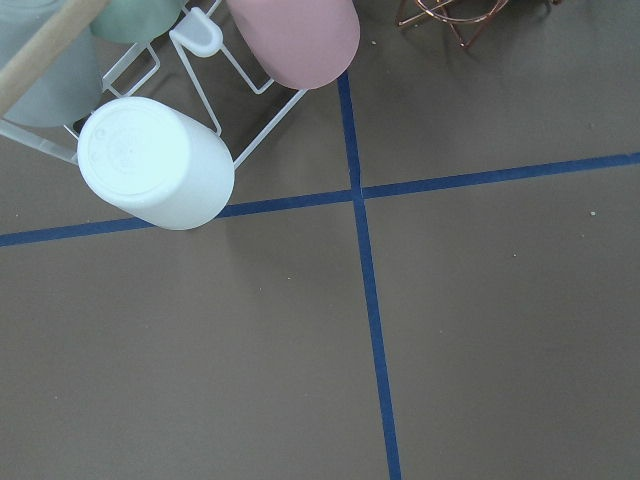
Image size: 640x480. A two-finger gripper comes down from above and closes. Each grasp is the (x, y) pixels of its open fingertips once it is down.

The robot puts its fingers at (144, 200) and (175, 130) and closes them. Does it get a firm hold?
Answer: No

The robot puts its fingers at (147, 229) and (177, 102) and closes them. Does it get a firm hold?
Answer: Yes

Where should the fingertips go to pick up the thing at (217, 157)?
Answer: [[128, 228], [191, 102]]

